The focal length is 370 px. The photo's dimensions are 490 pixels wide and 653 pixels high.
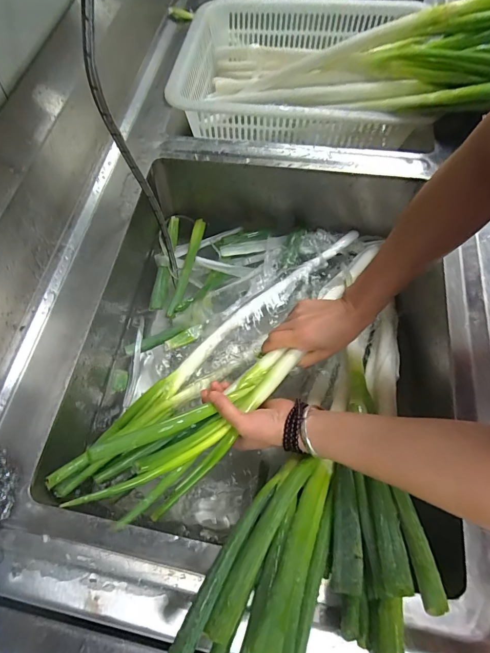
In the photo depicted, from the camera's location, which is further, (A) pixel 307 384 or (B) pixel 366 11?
(B) pixel 366 11

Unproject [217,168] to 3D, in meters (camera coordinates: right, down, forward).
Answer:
(-0.049, -0.242, 0.582)

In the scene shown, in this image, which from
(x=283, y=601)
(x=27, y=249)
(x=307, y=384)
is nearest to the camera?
(x=283, y=601)

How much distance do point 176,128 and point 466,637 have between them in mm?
959

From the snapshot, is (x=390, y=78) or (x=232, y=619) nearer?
(x=232, y=619)

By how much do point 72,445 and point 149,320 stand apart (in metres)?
0.215

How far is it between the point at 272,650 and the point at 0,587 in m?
0.239

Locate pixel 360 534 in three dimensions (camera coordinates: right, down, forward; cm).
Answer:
(9.8, 18.4, 32.3)

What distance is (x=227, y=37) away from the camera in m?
0.813

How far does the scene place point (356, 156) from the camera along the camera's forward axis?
1.845 ft

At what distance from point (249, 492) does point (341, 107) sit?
1.962ft

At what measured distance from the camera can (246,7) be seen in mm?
791

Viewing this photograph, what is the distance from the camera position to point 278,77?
0.668 m

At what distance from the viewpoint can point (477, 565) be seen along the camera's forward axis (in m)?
0.328

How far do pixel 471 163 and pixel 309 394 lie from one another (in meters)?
0.306

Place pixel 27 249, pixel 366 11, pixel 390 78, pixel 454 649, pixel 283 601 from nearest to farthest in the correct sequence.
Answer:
1. pixel 283 601
2. pixel 454 649
3. pixel 27 249
4. pixel 390 78
5. pixel 366 11

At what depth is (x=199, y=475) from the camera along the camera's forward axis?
15.10 inches

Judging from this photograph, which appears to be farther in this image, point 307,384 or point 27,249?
point 307,384

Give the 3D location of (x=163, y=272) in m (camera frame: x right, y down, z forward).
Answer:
(-0.144, -0.088, 0.610)

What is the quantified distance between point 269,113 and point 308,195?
0.469 ft

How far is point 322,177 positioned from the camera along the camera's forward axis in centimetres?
57.5

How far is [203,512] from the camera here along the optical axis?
442 millimetres

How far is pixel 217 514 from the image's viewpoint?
17.58 inches
